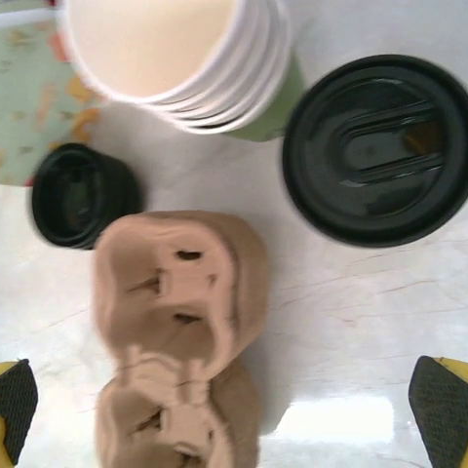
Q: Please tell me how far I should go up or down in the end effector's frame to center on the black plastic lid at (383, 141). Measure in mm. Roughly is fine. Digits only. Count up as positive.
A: +36
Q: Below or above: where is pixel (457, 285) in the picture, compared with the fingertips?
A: above
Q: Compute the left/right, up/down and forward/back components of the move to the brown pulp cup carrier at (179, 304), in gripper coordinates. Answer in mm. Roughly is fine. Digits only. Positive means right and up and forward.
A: [-29, -98, +163]
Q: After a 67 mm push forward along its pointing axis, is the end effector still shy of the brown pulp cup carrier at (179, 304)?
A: yep
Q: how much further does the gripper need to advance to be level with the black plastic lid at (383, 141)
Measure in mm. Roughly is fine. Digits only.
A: 100
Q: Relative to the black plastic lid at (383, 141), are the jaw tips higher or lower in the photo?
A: lower
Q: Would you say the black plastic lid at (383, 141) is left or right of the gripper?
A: right
